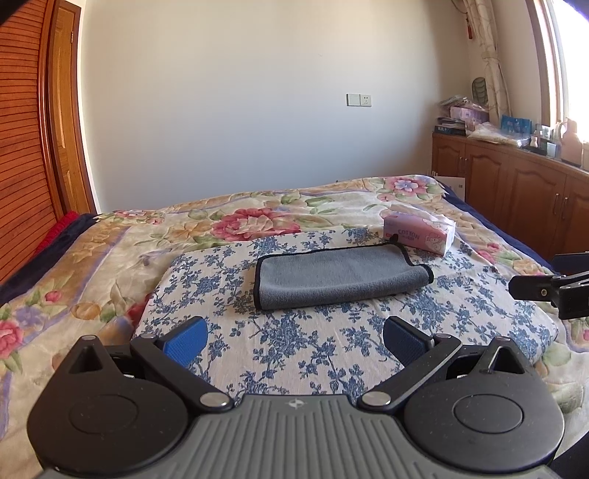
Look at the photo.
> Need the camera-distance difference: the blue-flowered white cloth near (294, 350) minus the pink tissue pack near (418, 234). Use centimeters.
about -21.7 cm
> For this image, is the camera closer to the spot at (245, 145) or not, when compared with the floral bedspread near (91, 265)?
no
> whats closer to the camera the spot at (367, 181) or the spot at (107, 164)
the spot at (367, 181)
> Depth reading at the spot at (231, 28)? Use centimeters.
about 123.4 cm
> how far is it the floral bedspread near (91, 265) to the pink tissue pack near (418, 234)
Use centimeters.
about 79.0 cm
